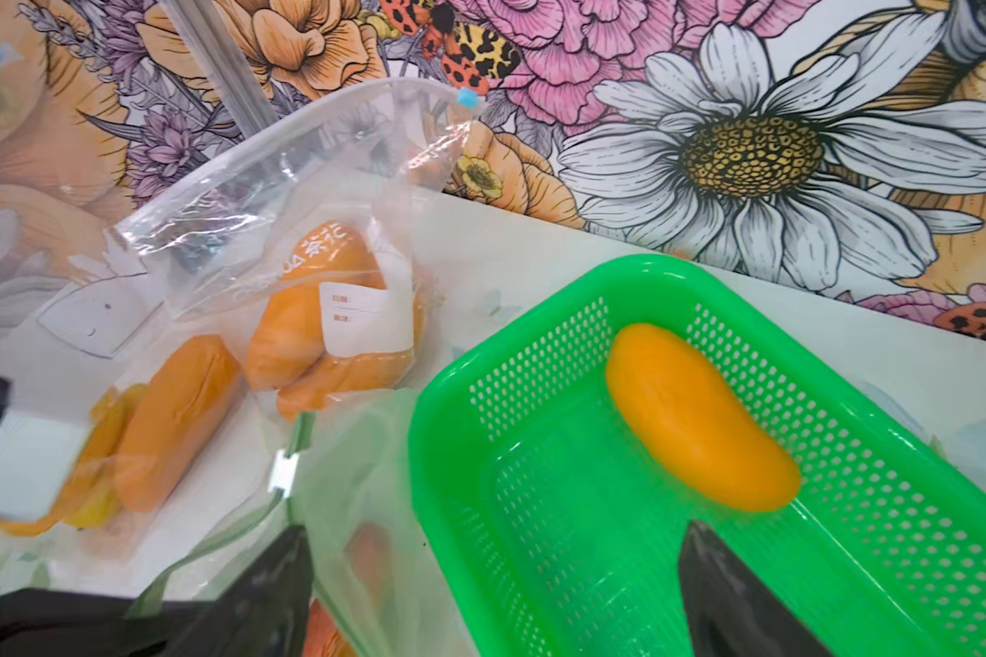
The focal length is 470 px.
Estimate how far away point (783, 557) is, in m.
0.32
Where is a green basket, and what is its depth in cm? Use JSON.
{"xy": [915, 578], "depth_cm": 28.0}
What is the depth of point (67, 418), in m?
0.14
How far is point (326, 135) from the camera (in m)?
0.31
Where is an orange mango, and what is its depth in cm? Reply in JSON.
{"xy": [677, 402], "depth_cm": 33.1}
